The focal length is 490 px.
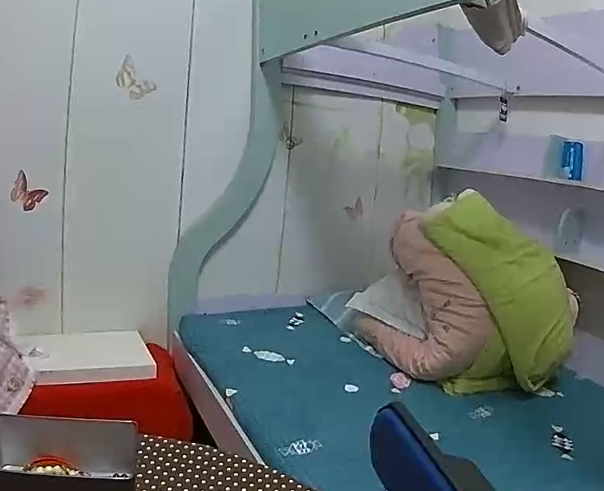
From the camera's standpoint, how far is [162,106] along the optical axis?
155.7cm

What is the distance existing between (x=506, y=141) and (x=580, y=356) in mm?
845

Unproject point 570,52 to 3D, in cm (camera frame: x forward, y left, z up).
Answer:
(104.0, -70.3, 46.9)

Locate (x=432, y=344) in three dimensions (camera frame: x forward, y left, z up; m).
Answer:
(1.374, -0.386, -0.273)

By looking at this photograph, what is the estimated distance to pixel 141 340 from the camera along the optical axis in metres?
1.57

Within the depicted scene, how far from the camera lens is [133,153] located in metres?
1.54

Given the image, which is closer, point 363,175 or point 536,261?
point 536,261

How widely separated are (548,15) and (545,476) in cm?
150.4

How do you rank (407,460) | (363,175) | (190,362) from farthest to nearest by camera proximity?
(363,175) > (190,362) > (407,460)

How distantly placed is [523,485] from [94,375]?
1182 millimetres

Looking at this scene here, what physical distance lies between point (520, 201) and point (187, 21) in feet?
4.43

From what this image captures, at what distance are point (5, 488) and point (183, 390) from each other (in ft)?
4.17

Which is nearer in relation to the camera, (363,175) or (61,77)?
(61,77)

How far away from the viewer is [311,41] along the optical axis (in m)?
1.32

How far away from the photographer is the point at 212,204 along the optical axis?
1.70 m

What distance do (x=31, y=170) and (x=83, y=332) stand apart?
0.58 meters

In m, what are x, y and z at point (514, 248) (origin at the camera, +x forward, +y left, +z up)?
(1.413, -0.656, -0.002)

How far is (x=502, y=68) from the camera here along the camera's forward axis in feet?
5.94

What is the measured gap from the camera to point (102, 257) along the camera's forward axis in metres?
1.55

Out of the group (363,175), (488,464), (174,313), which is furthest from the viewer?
(363,175)

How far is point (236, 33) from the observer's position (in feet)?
5.35

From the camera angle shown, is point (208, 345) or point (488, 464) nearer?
point (488, 464)

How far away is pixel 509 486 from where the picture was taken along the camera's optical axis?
91.0 cm
